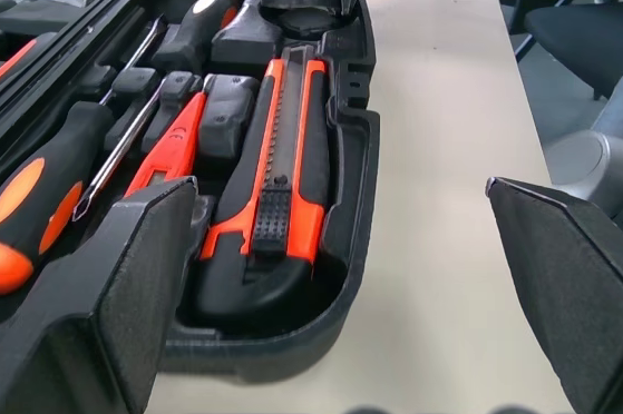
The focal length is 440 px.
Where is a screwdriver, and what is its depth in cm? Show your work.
Location: (27, 213)
Endpoints: (16, 171), (71, 210)
Size in the image = √((71 - 16)² + (210 - 171)²) = 67 px
Real size ≈ 2.3 cm
Depth = focal length · real size / size in the image = 440 · 2.3 / 67 = 15.1 cm
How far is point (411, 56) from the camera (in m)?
0.265
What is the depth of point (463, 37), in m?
0.282
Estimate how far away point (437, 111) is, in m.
0.226
